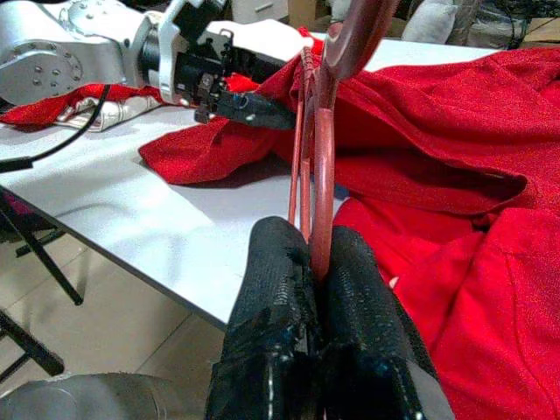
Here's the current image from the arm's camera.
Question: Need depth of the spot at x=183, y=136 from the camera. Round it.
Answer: About 41 cm.

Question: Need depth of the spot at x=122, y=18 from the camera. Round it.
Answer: About 28 cm.

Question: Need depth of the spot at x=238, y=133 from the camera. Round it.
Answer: About 32 cm.

